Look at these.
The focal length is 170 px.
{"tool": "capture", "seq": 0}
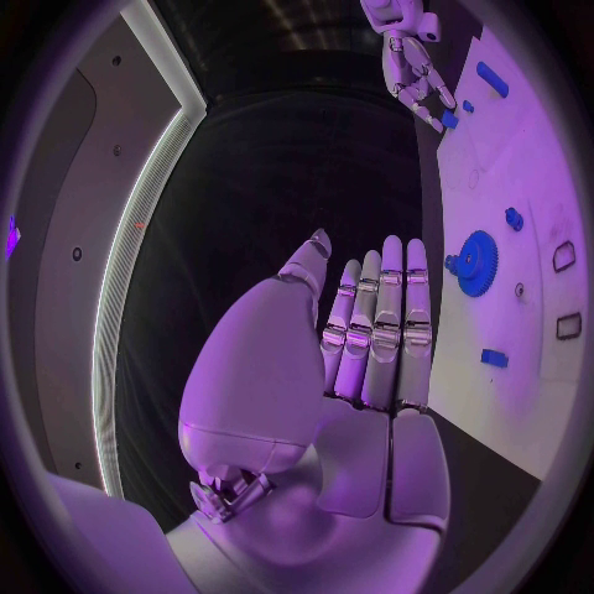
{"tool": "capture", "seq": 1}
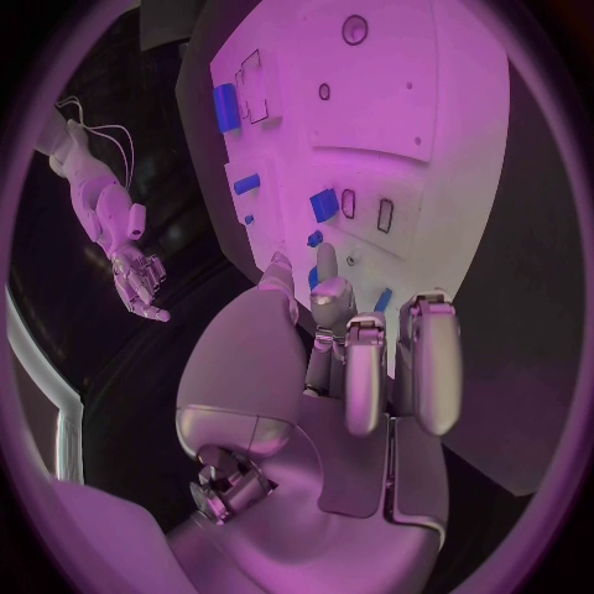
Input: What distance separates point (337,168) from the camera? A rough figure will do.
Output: 138 mm.
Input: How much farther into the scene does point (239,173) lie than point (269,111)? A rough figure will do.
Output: 110 mm.
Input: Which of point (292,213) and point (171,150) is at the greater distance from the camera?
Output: Point (171,150).
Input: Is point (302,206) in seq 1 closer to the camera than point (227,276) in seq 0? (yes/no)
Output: Yes.
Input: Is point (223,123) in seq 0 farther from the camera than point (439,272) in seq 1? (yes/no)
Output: Yes.
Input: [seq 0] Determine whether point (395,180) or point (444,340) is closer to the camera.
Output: Point (444,340).
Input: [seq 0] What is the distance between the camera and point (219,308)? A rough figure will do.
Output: 690 mm.
